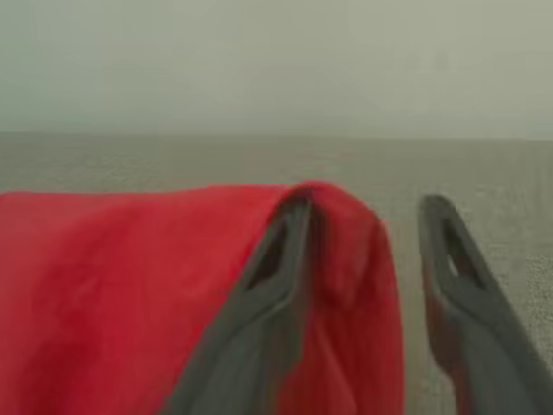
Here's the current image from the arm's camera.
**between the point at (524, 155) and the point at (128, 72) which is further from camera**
the point at (128, 72)

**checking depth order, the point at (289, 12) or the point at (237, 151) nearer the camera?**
the point at (237, 151)

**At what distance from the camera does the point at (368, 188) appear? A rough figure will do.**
33 centimetres

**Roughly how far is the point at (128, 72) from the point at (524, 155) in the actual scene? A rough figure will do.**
41 centimetres

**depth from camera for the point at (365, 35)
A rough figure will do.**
47 centimetres

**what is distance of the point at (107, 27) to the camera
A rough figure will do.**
57 centimetres

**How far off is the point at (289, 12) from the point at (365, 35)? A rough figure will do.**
7 centimetres

